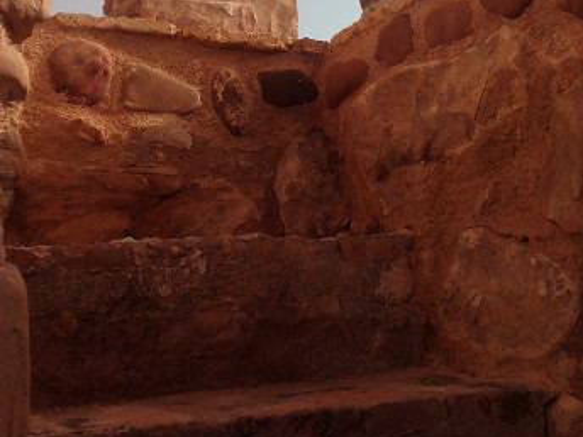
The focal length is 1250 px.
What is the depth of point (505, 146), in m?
2.232
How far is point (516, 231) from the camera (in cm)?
217.3
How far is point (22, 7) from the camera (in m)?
1.855
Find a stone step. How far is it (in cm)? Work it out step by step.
Position in the image: (216, 312)
Opposite edges: (33, 326), (419, 309)
Size in pixels = sqrt((419 - 33)^2 + (326 - 309)^2) = 386 px
Actual size: about 64.4 cm
Distance from the camera = focal length * actual size / size in pixels = 1250 * 64.4 / 386 = 208.5 cm
